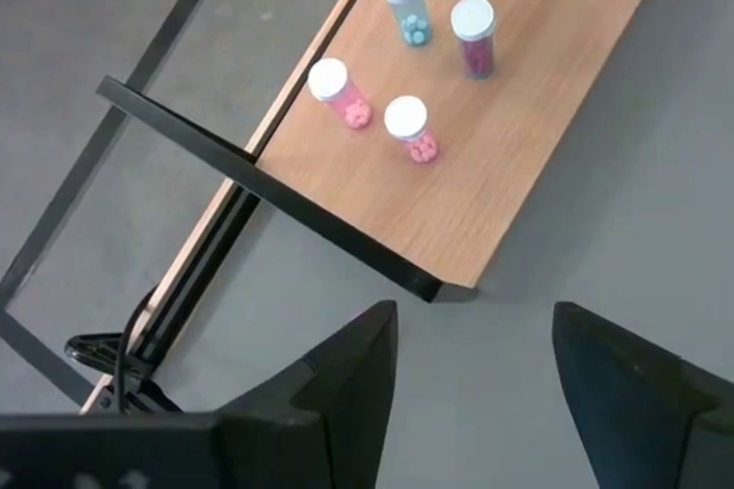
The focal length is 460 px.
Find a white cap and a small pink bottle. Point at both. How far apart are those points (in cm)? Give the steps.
White cap: at (474, 10), depth ≈ 27.9 cm
Small pink bottle: at (334, 88), depth ≈ 28.8 cm
Difference in the image plane ≈ 10.0 cm
Depth difference = 28.8 − 27.9 = 0.9 cm
Straight-line distance = √(difference in the image plane² + depth difference²) = √(10.0² + 0.9²) = 10.0 cm
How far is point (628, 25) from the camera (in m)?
0.339
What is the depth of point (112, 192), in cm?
130.4
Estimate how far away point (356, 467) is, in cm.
7.3
